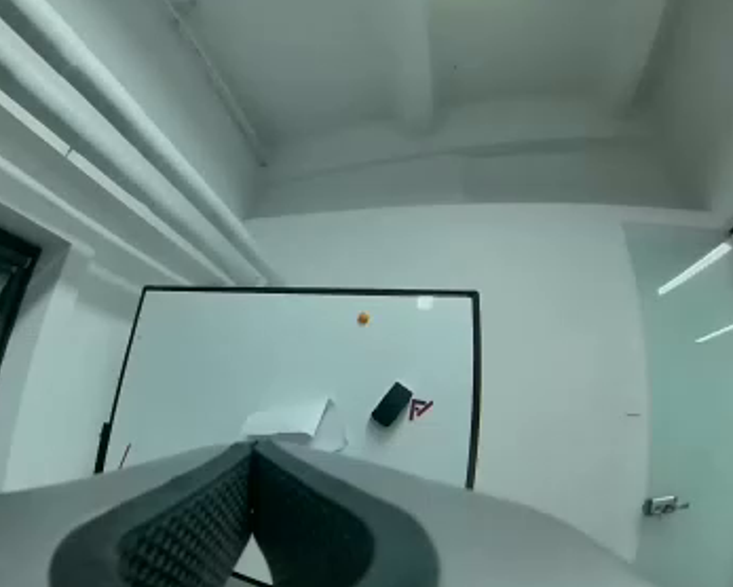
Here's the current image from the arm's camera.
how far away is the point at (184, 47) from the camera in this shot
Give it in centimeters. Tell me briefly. The estimated depth of the point at (184, 47) from the camera is 139.2 cm.
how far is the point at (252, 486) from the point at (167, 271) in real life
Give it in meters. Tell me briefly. Going straight from the point at (167, 271) to the point at (252, 486) covers 1.668 m.
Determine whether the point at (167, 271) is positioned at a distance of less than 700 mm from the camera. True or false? false
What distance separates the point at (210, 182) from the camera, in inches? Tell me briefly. The camera sees the point at (210, 182) at a depth of 69.3 in.
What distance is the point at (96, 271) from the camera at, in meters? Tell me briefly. The range from the camera to the point at (96, 271) is 0.998 m.
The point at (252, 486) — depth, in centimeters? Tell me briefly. In this image, the depth of the point at (252, 486) is roughly 9.6 cm.
